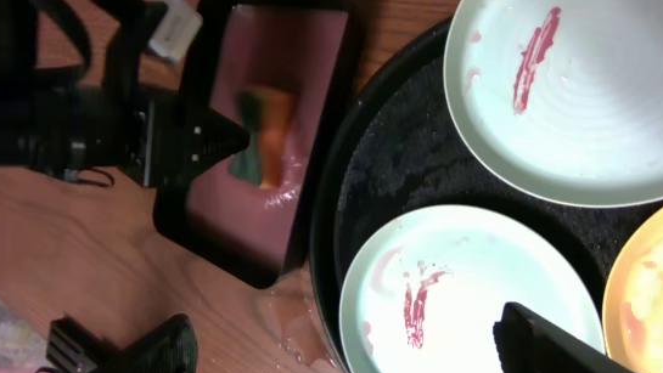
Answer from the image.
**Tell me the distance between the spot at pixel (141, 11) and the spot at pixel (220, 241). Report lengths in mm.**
I get 246 millimetres.

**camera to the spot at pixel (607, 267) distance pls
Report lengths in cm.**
Its depth is about 24.6 centimetres.

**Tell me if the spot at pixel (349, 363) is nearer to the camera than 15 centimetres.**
No

